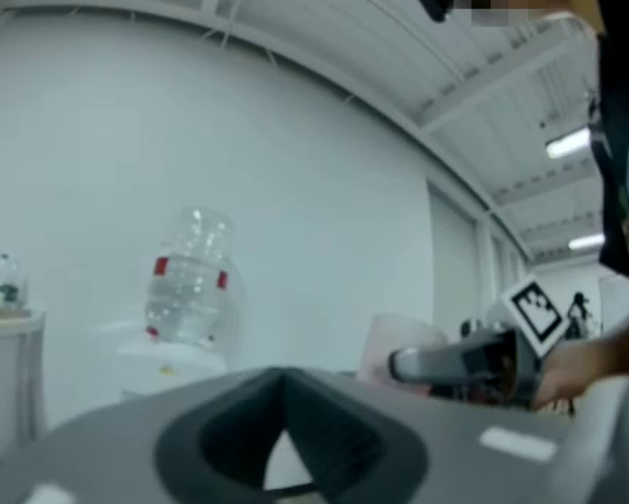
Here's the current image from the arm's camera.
Are the camera and the dispenser @ [170, 363] more than 0.2 metres apart? True or false? -> true
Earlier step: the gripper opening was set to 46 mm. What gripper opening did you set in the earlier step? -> I set the gripper opening to 46 mm.
Need the closer of the surface at [403, 131] and the surface at [211, 137] to the camera. -> the surface at [211, 137]
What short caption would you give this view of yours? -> Wrist view of a bright white room
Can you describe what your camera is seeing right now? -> I see a bright indoor room with a plain white wall and a white ceiling with beams and strip lights. A large clear water bottle stands upside down on a white base by the wall, and on the right there is a grey device with a black-and-white square marker near someone's arm. Dark gripper parts fill the bottom of the view.
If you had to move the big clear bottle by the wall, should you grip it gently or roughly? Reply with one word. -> Gently
